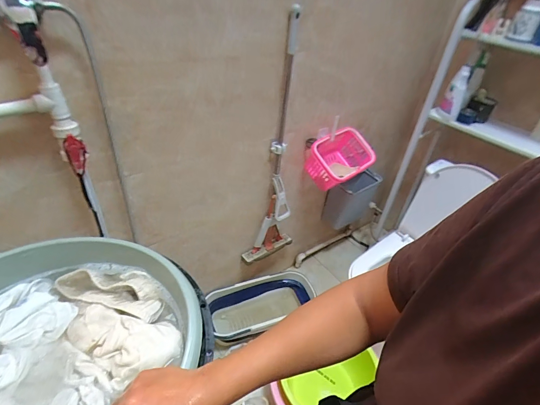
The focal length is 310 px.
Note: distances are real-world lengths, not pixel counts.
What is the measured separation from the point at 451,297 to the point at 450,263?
28 mm

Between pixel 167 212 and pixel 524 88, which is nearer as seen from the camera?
pixel 167 212

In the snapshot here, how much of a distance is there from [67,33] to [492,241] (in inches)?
31.16

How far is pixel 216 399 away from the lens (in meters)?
0.339

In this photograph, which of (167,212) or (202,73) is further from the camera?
(167,212)

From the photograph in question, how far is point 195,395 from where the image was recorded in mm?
339

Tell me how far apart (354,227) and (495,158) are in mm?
831

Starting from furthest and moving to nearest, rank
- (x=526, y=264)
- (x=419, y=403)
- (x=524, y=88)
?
(x=524, y=88) > (x=419, y=403) > (x=526, y=264)

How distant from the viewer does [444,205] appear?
135.8 centimetres

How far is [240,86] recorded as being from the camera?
3.119 feet

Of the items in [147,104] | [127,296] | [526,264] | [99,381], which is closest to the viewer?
[526,264]

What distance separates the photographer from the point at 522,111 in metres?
1.220

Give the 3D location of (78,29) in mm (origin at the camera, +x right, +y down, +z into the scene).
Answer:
(-380, -343, 617)

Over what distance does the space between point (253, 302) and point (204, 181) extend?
2.549ft

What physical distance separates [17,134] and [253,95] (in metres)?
0.629

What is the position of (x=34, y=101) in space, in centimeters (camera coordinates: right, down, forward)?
(-47.8, -20.5, 63.3)

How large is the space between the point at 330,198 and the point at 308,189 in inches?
7.51

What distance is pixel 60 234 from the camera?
861 millimetres

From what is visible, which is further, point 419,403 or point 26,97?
point 26,97

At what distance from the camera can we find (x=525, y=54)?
3.900 feet

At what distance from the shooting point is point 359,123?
4.619 ft

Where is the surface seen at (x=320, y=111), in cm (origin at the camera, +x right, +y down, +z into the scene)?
(19.7, -35.0, 117.0)

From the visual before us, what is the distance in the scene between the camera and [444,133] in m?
1.515
